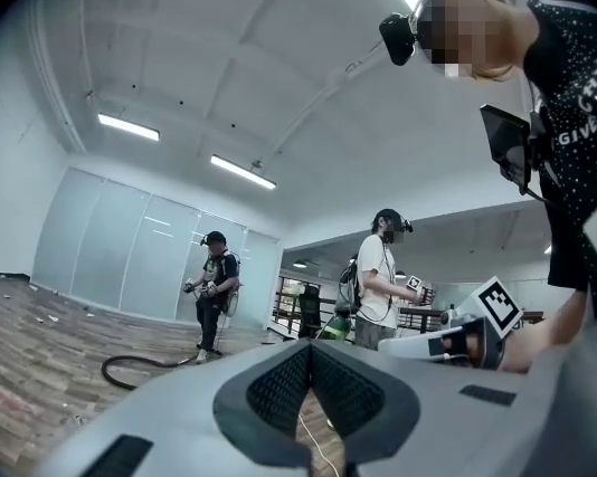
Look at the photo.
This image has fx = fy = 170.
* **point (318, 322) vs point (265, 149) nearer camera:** point (318, 322)
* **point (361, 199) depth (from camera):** 2.96 m
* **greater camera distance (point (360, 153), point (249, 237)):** point (249, 237)
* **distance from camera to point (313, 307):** 2.41 m
